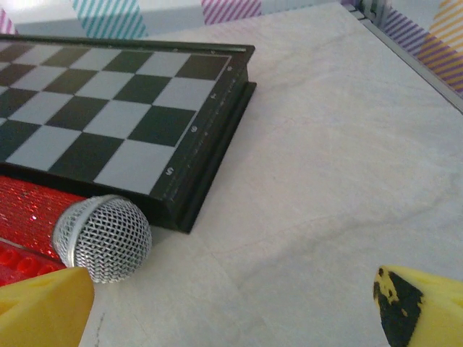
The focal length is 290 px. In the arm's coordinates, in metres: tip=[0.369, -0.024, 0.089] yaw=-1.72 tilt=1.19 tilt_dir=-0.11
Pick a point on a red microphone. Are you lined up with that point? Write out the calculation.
Red microphone: at (101, 235)
Spot straight below the gripper: (247, 337)
Offset right in the image: about -0.072 m
Offset up in the image: about 0.040 m
Image right, in the arm's axes = (cos(yaw), sin(yaw)) = (cos(-1.72), sin(-1.72)) = (-0.149, -0.989)
Image up, in the arm's axes = (-sin(yaw), cos(yaw)) = (0.989, -0.149)
Move = offset right * image right + offset up * image up = -0.072 * (-0.149, -0.989) + 0.040 * (0.989, -0.149) = (0.050, 0.065) m
Target = tip + move = (0.369, -0.024) + (0.050, 0.065) = (0.419, 0.041) m
Length of the move = sqrt(0.050^2 + 0.065^2) = 0.082 m
Lined up (within 0.02 m)? 0.082 >= 0.02, so no
